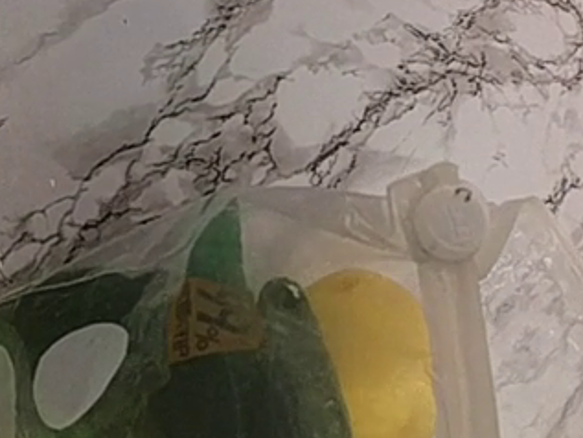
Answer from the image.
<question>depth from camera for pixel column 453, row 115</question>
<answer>Roughly 15.8 inches.</answer>
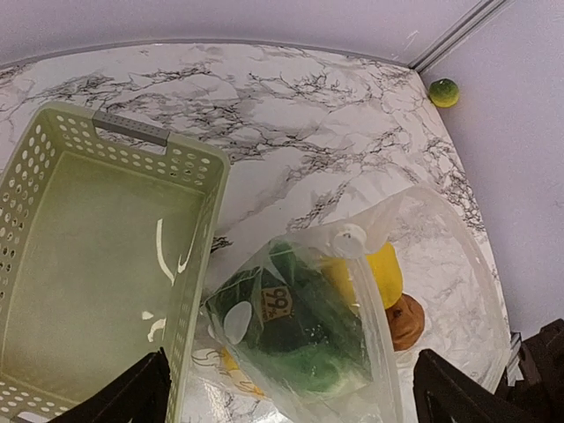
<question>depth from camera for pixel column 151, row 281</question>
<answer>Roughly 11.2 inches.</answer>
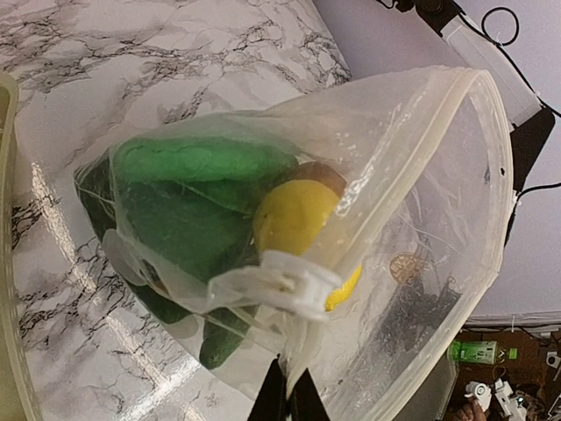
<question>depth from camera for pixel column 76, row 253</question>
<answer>Roughly 7.8 inches.</answer>
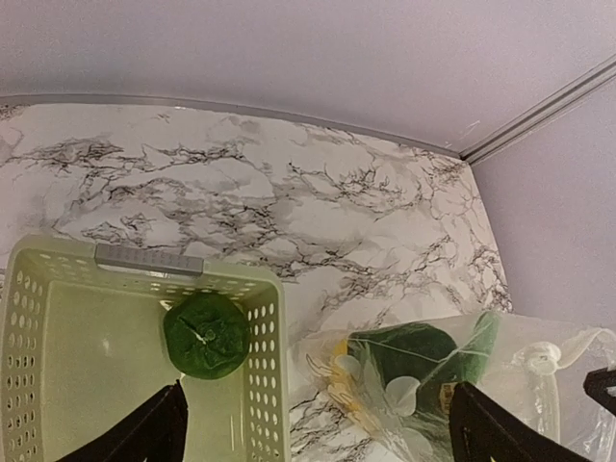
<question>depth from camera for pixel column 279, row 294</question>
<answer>Roughly 9.7 inches.</answer>
